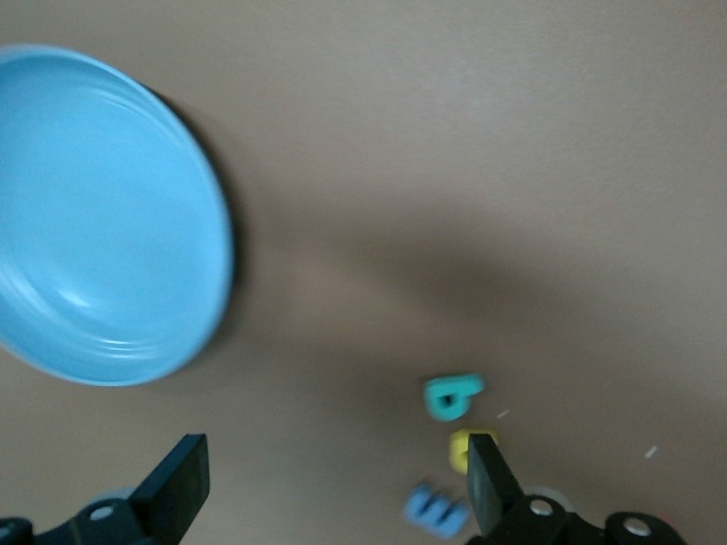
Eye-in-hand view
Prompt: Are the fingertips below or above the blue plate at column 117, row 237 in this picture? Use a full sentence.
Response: In the picture, the fingertips are below the blue plate at column 117, row 237.

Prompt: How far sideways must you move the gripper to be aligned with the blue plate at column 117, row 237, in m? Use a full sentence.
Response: To line the gripper up with the blue plate at column 117, row 237, it needs to move 0.146 metres left.

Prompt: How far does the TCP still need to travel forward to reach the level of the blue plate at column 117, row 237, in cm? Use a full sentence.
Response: Looking down the gripper's axis, the fingertips are behind the blue plate at column 117, row 237 by 11.6 centimetres.

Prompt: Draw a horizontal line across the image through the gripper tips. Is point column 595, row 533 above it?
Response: No.

